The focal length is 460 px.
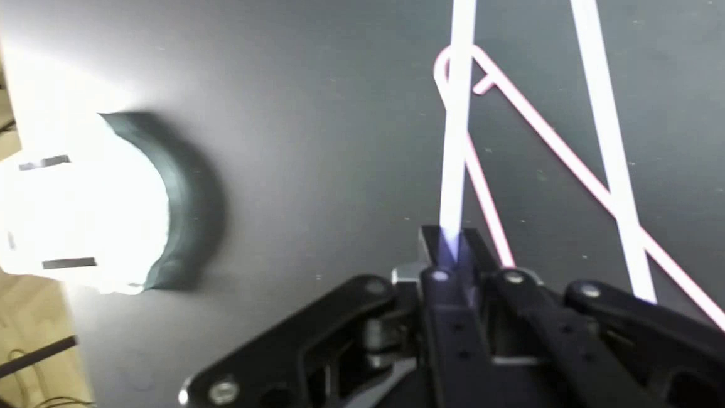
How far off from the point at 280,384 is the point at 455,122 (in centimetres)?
12.7

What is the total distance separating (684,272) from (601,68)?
148 millimetres

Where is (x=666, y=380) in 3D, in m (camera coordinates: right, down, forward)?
(0.068, 0.040, 0.102)

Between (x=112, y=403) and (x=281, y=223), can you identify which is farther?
(x=112, y=403)

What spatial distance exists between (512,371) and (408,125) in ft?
0.942

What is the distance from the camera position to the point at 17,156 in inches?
20.54

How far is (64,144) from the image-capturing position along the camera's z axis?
487 millimetres

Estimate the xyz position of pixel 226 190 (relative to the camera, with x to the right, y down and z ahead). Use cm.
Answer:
(-13.0, -1.3, 44.4)

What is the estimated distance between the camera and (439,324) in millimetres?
98

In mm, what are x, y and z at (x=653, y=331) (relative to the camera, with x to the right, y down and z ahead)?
(66, 29, 104)

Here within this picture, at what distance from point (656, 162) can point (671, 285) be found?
8.5cm

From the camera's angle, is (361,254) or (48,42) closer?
(361,254)

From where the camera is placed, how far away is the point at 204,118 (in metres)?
0.437

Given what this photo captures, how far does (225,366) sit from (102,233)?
0.471 m

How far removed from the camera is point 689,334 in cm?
10.2

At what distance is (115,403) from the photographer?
0.570 meters

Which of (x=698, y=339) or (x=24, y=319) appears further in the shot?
(x=24, y=319)

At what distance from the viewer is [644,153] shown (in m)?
0.304

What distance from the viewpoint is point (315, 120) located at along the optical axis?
0.394 metres

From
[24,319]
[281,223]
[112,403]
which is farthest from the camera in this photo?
[24,319]

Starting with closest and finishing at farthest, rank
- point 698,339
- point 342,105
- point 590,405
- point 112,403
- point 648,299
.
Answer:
point 590,405
point 698,339
point 648,299
point 342,105
point 112,403

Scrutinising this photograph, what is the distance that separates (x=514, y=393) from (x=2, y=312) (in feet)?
8.320

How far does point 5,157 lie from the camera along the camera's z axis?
1743 millimetres
